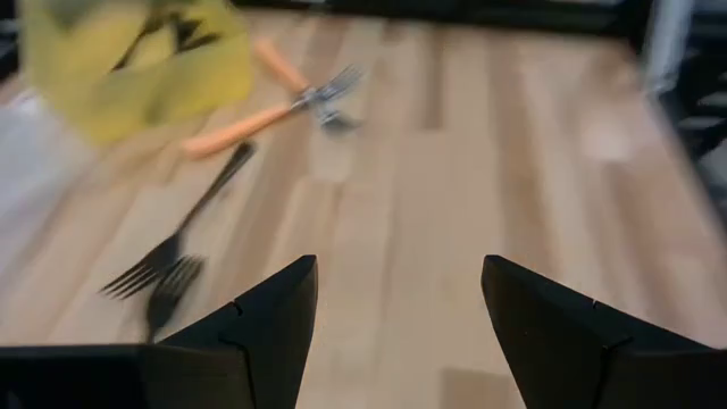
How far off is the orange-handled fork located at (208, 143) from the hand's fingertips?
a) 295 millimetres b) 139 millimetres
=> a
